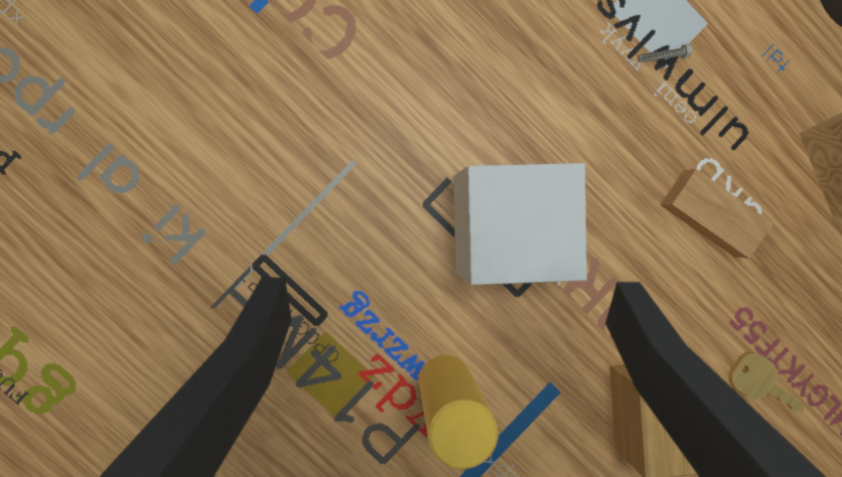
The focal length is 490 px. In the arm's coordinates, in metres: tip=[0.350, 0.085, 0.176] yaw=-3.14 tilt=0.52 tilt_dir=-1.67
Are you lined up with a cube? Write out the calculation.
Cube: pixel (520, 224)
Spot straight below the gripper: (426, 268)
Offset right in the image ≈ 0.035 m
Offset up in the image ≈ 0.024 m
Image right, in the arm's axes = (cos(yaw), sin(yaw)) = (cos(-3.14), sin(-3.14)) = (-1.000, -0.002)
Image up, in the arm's axes = (-sin(yaw), cos(yaw)) = (0.002, -1.000)
Move = offset right × image right + offset up × image up = 0.035 × (-1.000, -0.002) + 0.024 × (0.002, -1.000) = (-0.035, -0.024) m
Goal = tip + move = (0.350, 0.085) + (-0.035, -0.024) = (0.315, 0.061) m
Distance to move = √((-0.035)² + (-0.024)²) = 0.042 m
Lined up (within 0.02 m)? 0.042 ≥ 0.02, so no
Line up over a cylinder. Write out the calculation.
Cylinder: pixel (456, 413)
Spot straight below the gripper: (426, 268)
Offset right in the image ≈ 0.007 m
Offset up in the image ≈ -0.050 m
Image right, in the arm's axes = (cos(yaw), sin(yaw)) = (cos(-3.14), sin(-3.14)) = (-1.000, -0.002)
Image up, in the arm's axes = (-sin(yaw), cos(yaw)) = (0.002, -1.000)
Move = offset right × image right + offset up × image up = 0.007 × (-1.000, -0.002) + (-0.050) × (0.002, -1.000) = (-0.007, 0.050) m
Goal = tip + move = (0.350, 0.085) + (-0.007, 0.050) = (0.343, 0.135) m
Distance to move = √((-0.007)² + 0.050²) = 0.050 m
Already lined up (within 0.02 m)? 0.050 ≥ 0.02, so no
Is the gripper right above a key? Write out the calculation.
Key: pixel (759, 380)
Spot straight below the gripper: (426, 268)
Offset right in the image ≈ 0.179 m
Offset up in the image ≈ -0.058 m
Image right, in the arm's axes = (cos(yaw), sin(yaw)) = (cos(-3.14), sin(-3.14)) = (-1.000, -0.002)
Image up, in the arm's axes = (-sin(yaw), cos(yaw)) = (0.002, -1.000)
Move = offset right × image right + offset up × image up = 0.179 × (-1.000, -0.002) + (-0.058) × (0.002, -1.000) = (-0.179, 0.058) m
Goal = tip + move = (0.350, 0.085) + (-0.179, 0.058) = (0.171, 0.143) m
Distance to move = √((-0.179)² + 0.058²) = 0.188 m
Lined up (within 0.02 m)? 0.188 ≥ 0.02, so no
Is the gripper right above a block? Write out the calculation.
Block: pixel (716, 214)
Spot straight below the gripper: (426, 268)
Offset right in the image ≈ 0.146 m
Offset up in the image ≈ 0.030 m
Image right, in the arm's axes = (cos(yaw), sin(yaw)) = (cos(-3.14), sin(-3.14)) = (-1.000, -0.002)
Image up, in the arm's axes = (-sin(yaw), cos(yaw)) = (0.002, -1.000)
Move = offset right × image right + offset up × image up = 0.146 × (-1.000, -0.002) + 0.030 × (0.002, -1.000) = (-0.146, -0.030) m
Goal = tip + move = (0.350, 0.085) + (-0.146, -0.030) = (0.204, 0.055) m
Distance to move = √((-0.146)² + (-0.030)²) = 0.149 m
Lined up (within 0.02 m)? 0.149 ≥ 0.02, so no
